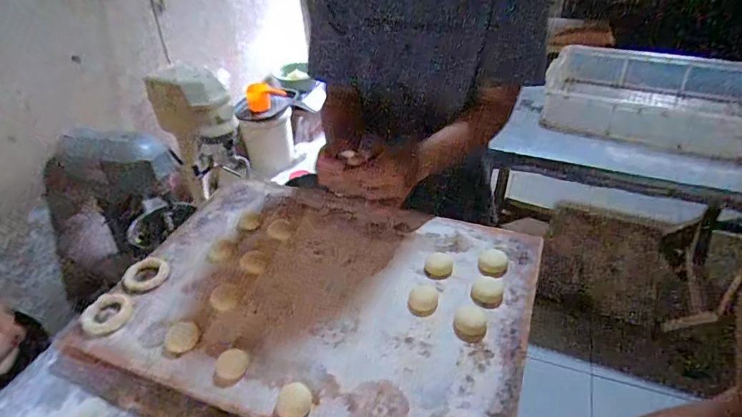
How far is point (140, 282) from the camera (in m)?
0.721
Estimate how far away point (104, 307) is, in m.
0.659
